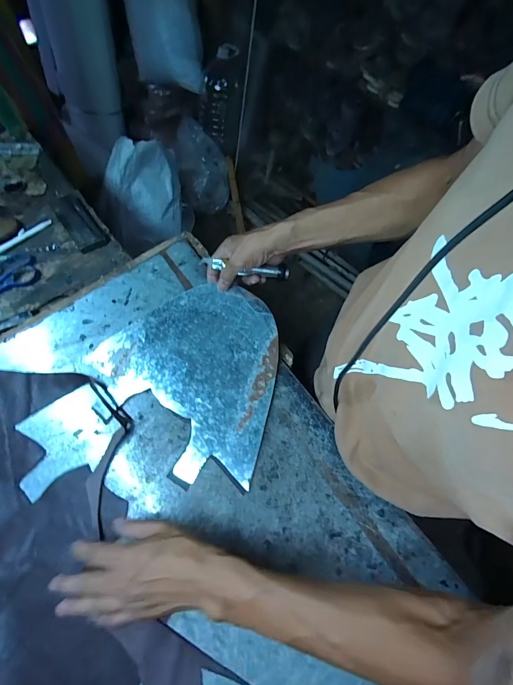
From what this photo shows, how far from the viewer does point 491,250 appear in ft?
0.705

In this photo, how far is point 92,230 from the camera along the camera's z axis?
63.5 cm

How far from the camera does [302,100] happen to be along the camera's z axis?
1471 millimetres

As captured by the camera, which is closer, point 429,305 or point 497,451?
point 497,451

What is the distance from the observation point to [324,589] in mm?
303

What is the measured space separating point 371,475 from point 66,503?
0.396m

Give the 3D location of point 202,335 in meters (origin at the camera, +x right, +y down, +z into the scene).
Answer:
(-0.084, -0.010, 0.515)

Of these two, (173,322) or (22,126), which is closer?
(173,322)

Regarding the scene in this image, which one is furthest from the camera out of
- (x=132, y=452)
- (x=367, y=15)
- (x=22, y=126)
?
(x=367, y=15)

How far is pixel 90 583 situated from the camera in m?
0.323

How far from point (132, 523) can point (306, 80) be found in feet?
5.627

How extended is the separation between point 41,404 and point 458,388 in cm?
52.6

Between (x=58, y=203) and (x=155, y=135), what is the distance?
1.541m

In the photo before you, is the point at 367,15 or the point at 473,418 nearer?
the point at 473,418

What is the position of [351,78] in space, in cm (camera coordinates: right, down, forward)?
(35.7, -99.4, 124.6)

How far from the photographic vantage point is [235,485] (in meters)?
0.452

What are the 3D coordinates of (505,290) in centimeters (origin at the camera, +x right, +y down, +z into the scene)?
(15.2, -3.2, 20.2)

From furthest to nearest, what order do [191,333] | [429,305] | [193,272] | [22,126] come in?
[22,126] → [193,272] → [191,333] → [429,305]

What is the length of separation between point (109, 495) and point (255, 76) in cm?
175.1

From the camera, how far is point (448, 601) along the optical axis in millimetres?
291

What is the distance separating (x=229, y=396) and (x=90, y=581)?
0.257 meters

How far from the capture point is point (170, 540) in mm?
331

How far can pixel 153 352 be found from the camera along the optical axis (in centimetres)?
50.6
